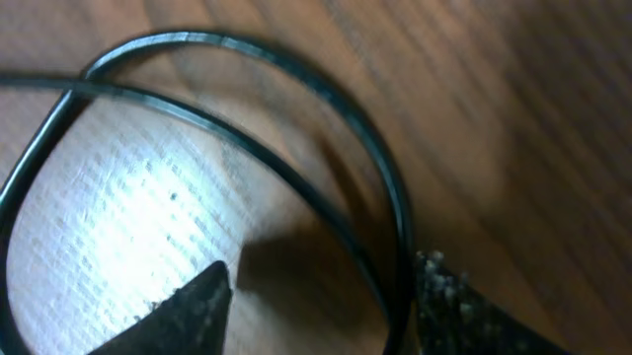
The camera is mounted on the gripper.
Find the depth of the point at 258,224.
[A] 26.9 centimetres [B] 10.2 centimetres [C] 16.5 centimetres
[B]
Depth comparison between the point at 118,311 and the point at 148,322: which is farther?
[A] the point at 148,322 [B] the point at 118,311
[B]
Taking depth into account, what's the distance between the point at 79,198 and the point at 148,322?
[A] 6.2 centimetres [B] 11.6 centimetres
[A]
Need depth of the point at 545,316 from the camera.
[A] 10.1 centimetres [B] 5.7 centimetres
[A]
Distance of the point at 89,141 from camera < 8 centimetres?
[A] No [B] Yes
[A]
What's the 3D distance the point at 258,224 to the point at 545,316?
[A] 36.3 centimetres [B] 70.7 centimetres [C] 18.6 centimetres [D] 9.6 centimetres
[D]
